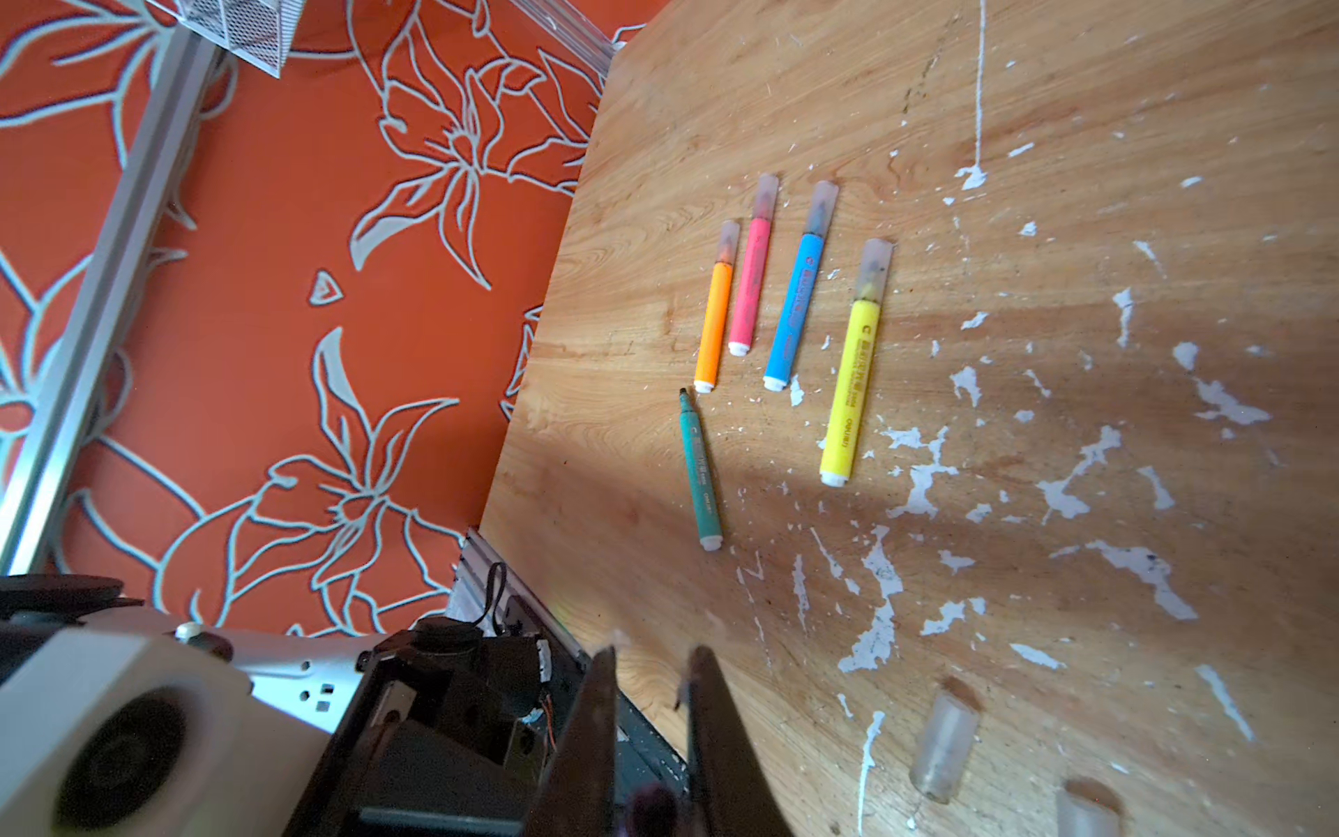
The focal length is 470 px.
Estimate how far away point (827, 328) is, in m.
0.297
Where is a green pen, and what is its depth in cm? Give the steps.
Location: (699, 471)
Endpoints: (685, 389), (713, 551)
Span in pixels = sqrt((713 - 685)^2 + (551 - 389)^2) = 164 px
Actual span ≈ 12.1 cm
Depth = focal length * actual span / span in pixels = 470 * 12.1 / 164 = 34.7 cm
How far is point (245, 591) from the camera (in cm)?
55.8
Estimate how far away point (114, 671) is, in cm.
7.8
